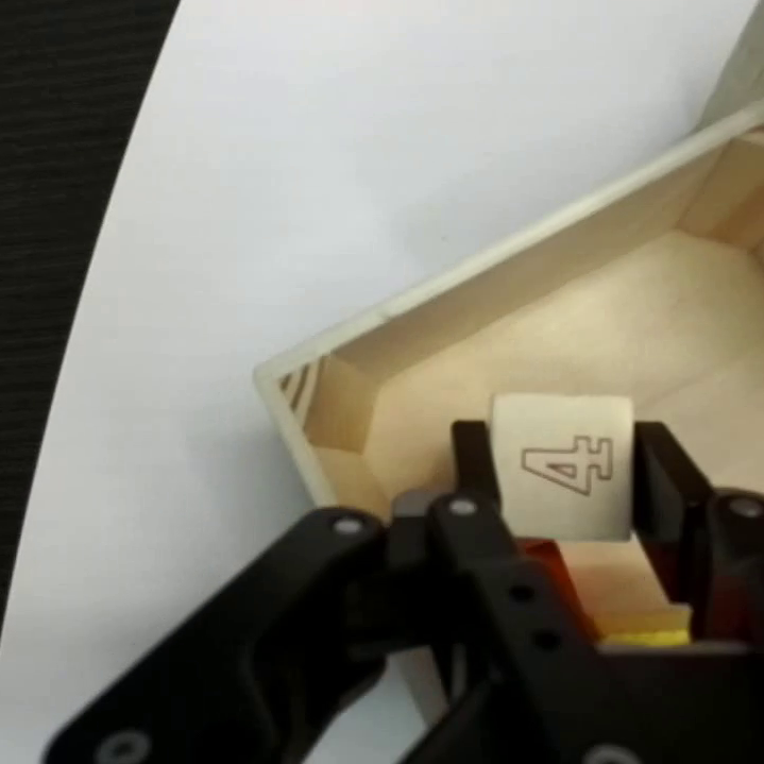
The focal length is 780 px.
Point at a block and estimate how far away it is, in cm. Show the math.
Position in the image: (562, 467)
Opposite edges: (558, 540), (561, 394)
Size in pixels = √((561 − 558)² + (540 − 394)²) = 146 px
True size ≈ 3.0 cm
Depth = focal length × true size ÷ size in pixels = 780 × 3.0 ÷ 146 = 16.0 cm
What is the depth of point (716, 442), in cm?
21.6
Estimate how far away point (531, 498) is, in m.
0.162
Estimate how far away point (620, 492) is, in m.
0.159
